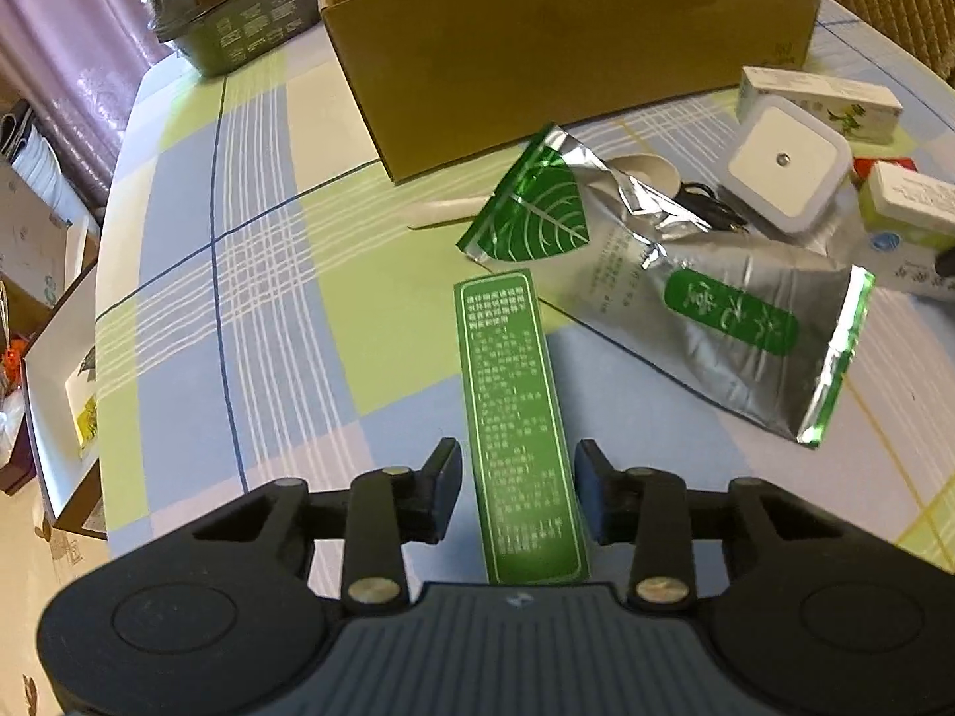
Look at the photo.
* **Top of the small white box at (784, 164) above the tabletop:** 2.1 inches
